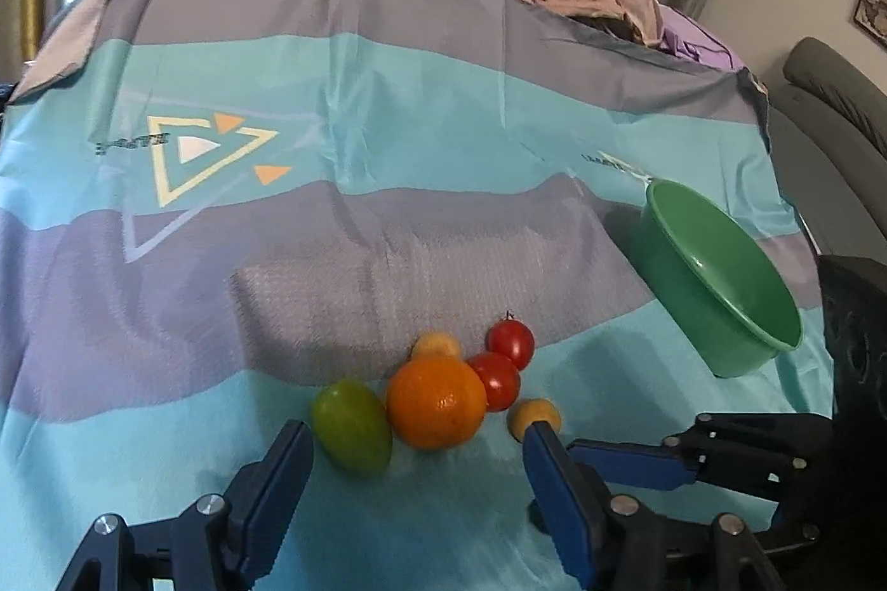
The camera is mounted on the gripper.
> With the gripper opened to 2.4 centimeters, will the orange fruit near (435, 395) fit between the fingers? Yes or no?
No
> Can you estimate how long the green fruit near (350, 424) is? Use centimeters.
Approximately 4.2 centimeters
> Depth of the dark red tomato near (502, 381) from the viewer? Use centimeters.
Approximately 19.4 centimeters
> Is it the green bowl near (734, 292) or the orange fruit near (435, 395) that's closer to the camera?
The orange fruit
